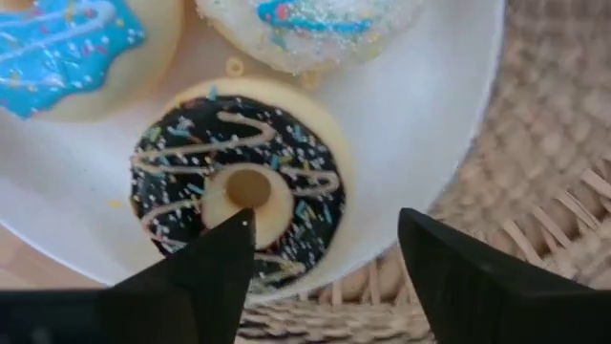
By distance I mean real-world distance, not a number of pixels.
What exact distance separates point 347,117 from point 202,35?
6.5cm

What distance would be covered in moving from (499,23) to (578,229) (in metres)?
0.12

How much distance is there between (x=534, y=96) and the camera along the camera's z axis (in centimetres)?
13.7

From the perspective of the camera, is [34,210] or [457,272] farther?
[34,210]

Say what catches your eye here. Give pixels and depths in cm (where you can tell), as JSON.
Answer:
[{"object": "white-sprinkled donut", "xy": [305, 30], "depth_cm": 9.1}, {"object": "dark brown donut", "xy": [239, 186]}, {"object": "white plate", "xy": [458, 124], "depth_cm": 12.2}, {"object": "blue-iced donut", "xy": [67, 47]}]

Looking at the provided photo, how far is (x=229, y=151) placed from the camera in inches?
3.78

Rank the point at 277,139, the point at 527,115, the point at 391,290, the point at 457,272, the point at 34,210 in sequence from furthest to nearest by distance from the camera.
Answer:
the point at 391,290 → the point at 527,115 → the point at 34,210 → the point at 277,139 → the point at 457,272

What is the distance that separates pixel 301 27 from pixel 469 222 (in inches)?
4.83

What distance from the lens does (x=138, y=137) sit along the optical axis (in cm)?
12.9

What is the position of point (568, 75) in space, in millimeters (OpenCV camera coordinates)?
(115, -42, 135)

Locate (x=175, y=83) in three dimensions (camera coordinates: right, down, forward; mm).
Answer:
(-53, -35, 124)

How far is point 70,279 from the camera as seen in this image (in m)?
0.15

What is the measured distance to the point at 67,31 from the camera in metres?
0.09

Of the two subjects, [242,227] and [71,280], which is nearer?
[242,227]

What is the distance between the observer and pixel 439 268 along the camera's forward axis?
8.1 centimetres

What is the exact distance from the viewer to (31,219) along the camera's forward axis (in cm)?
11.7

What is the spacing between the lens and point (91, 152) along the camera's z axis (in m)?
0.13

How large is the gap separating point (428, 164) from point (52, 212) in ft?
0.49
